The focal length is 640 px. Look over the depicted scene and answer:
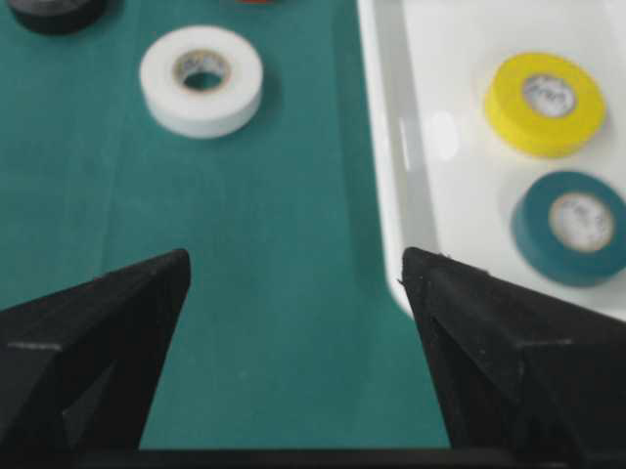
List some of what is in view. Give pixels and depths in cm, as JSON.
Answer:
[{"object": "white tape", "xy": [200, 80], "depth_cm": 41.1}, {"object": "white case", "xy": [390, 195], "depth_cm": 34.7}, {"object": "yellow tape", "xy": [543, 102], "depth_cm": 40.4}, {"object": "teal tape", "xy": [571, 226], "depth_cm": 37.7}]

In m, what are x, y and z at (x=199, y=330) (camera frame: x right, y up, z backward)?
(-0.059, -0.046, -0.341)

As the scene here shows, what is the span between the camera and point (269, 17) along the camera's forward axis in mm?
439

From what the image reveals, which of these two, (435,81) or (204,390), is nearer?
(204,390)

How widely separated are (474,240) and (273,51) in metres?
0.18

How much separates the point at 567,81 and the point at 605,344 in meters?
0.37

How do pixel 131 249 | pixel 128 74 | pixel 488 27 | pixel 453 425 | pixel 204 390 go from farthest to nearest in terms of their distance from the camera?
1. pixel 488 27
2. pixel 128 74
3. pixel 131 249
4. pixel 204 390
5. pixel 453 425

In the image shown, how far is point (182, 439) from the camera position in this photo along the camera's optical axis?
316 mm

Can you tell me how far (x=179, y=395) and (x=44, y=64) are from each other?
234 millimetres

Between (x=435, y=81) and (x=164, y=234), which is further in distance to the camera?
(x=435, y=81)

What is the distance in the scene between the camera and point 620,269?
35.4cm

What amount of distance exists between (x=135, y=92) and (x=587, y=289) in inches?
11.82

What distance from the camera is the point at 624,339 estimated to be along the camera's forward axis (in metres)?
0.09

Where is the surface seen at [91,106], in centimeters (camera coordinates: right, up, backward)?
(-13.6, 8.7, -39.7)

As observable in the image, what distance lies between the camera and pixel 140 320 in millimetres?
122

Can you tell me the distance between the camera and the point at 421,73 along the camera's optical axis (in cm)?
42.7

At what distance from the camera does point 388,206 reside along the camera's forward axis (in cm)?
34.5

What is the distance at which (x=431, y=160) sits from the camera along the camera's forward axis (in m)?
0.40
